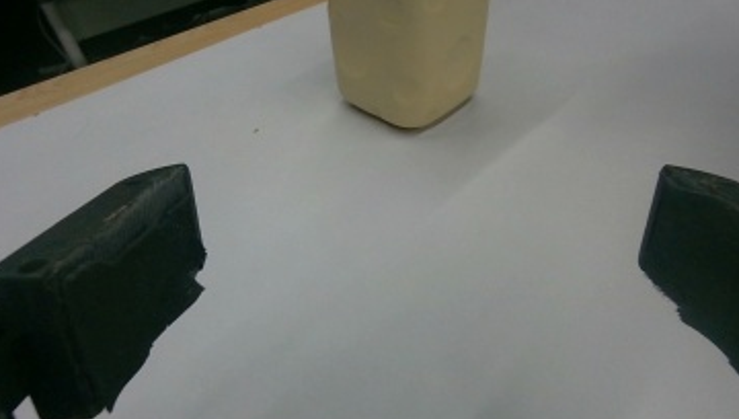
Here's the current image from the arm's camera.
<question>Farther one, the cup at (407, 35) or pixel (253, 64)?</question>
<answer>pixel (253, 64)</answer>
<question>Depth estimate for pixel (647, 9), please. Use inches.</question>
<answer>16.5 in</answer>
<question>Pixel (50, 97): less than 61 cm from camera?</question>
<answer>yes</answer>
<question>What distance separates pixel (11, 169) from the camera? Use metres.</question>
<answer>0.295 m</answer>
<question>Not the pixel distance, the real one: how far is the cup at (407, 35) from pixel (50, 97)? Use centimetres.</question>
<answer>33.3 cm</answer>
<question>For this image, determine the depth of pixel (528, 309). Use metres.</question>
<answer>0.200 m</answer>
